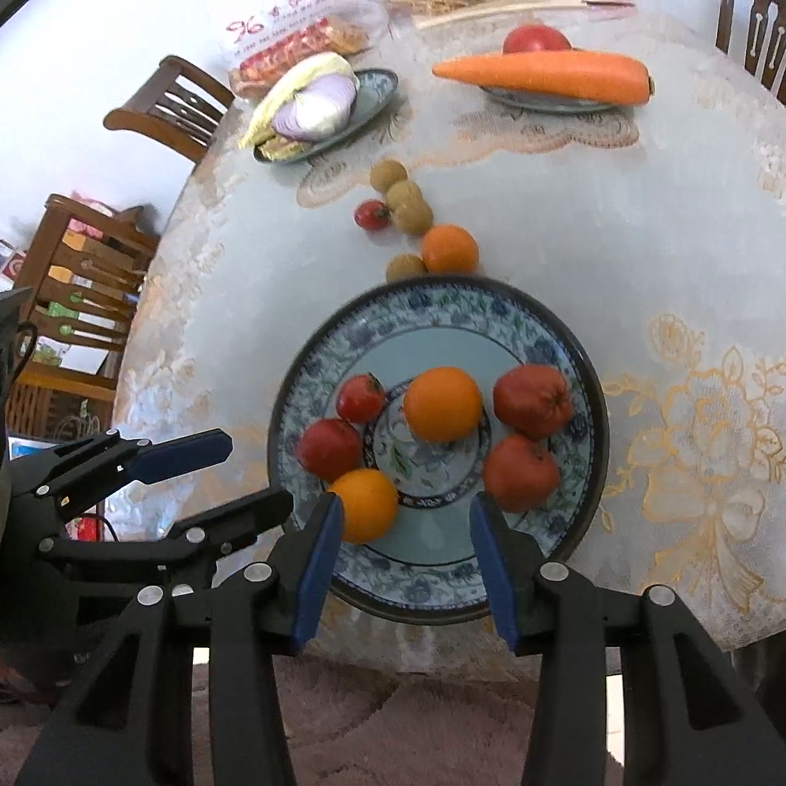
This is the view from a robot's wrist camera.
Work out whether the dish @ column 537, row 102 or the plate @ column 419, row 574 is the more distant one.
The dish
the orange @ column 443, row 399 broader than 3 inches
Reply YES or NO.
NO
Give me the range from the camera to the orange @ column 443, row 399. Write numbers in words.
Six inches
